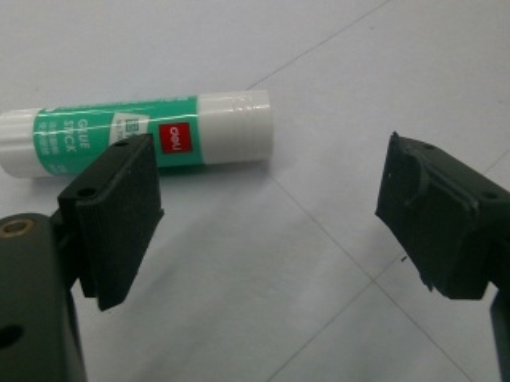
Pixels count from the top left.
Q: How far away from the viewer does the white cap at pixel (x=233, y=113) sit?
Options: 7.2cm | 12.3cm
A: 12.3cm
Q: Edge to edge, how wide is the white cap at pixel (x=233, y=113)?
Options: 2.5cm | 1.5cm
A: 2.5cm
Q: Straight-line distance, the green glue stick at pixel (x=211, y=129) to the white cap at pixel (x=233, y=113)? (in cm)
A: 1.0cm
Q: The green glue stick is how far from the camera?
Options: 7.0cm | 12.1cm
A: 12.1cm
